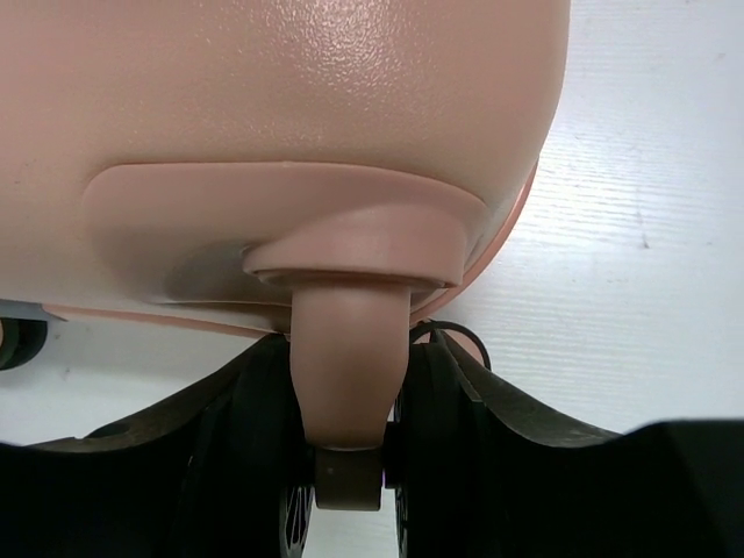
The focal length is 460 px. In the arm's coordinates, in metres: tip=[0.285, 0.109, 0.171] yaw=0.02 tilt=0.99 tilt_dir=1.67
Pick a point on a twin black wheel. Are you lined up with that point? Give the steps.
Twin black wheel: at (21, 336)
Going straight down, the gripper lands at: (358, 341)
Gap right in the picture ≈ -0.239 m
Gap up in the picture ≈ 0.004 m
Picture right, in the arm's axes = (cos(yaw), sin(yaw)) = (cos(0.02), sin(0.02)) = (1.000, 0.020)
Picture up, in the arm's axes = (-sin(yaw), cos(yaw)) = (-0.020, 1.000)
Move = gap right · picture right + gap up · picture up = -0.239 · (1.000, 0.020) + 0.004 · (-0.020, 1.000) = (-0.239, -0.001) m
Goal = tip + move = (0.285, 0.109) + (-0.239, -0.001) = (0.046, 0.108) m
Distance to move = √((-0.239)² + (-0.001)²) = 0.239 m
Lined up (within 0.02 m)? 0.239 ≥ 0.02, so no
